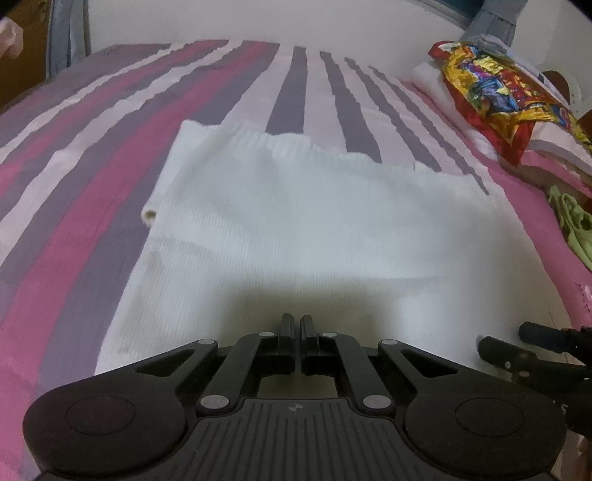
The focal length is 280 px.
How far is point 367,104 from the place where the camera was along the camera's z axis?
1.626ft

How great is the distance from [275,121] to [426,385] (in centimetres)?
35.8

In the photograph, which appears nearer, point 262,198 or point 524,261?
point 262,198

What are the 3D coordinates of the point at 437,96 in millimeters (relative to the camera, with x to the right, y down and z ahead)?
(440, -500, 678)

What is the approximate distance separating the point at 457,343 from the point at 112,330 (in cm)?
22.8

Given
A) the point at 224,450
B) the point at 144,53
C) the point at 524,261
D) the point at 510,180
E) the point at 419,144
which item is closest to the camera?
the point at 224,450

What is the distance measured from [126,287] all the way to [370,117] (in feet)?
1.507

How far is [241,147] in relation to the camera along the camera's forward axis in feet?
0.877

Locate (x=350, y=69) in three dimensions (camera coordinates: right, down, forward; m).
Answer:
(0.180, -0.619, 0.754)

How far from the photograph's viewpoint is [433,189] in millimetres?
298

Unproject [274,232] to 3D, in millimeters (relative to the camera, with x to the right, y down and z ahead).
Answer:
(-16, -17, 202)

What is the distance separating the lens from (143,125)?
0.284m

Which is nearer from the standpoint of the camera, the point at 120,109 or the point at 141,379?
the point at 141,379

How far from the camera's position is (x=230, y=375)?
7.1 centimetres

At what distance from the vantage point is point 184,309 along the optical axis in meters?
0.148

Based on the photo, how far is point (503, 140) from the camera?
0.479 m

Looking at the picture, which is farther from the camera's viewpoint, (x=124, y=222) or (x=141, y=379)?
(x=124, y=222)

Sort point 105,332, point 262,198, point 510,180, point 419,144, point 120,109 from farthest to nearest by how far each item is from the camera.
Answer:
point 510,180 → point 419,144 → point 120,109 → point 262,198 → point 105,332

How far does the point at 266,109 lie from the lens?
366 mm

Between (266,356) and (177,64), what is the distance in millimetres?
731

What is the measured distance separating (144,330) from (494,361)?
0.760ft

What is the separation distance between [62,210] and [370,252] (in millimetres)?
270

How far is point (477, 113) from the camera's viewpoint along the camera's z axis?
50.3 cm
